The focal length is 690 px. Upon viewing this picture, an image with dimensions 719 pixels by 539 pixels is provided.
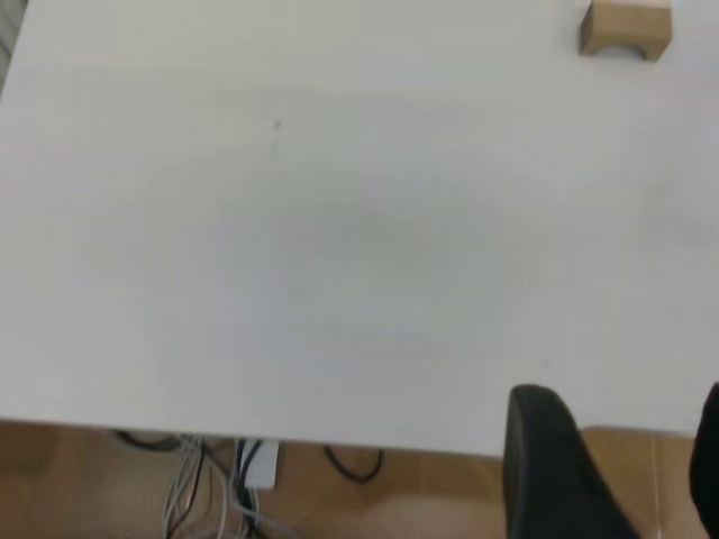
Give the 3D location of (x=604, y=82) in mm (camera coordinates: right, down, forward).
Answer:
(184, -151, 538)

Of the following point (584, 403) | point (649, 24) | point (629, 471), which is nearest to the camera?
point (584, 403)

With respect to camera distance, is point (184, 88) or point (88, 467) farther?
point (88, 467)

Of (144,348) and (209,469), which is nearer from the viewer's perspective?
(144,348)

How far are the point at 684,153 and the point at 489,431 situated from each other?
0.258 meters

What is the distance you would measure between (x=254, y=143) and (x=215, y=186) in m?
0.046

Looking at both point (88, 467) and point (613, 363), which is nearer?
point (613, 363)

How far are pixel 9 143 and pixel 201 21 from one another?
0.175 m

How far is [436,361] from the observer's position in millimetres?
464

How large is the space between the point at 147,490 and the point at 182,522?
0.086 metres

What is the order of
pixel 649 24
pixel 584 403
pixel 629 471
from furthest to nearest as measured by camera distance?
pixel 629 471 > pixel 649 24 > pixel 584 403

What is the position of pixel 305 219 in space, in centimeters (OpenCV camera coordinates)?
(-4.5, -4.2, 49.9)

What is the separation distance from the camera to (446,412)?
0.452 metres

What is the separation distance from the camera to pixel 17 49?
1.801 feet

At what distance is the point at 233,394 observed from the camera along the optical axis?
1.496 ft

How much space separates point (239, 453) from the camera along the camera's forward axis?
4.009ft

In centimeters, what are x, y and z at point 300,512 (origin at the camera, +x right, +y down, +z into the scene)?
(-11.5, 40.7, 119.4)

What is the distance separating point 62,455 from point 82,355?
90.8 centimetres

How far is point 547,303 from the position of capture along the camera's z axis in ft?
1.565

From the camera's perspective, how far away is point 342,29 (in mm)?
555

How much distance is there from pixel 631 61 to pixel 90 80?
0.422 meters

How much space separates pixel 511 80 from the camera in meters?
0.539

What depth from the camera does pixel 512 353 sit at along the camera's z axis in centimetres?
46.5
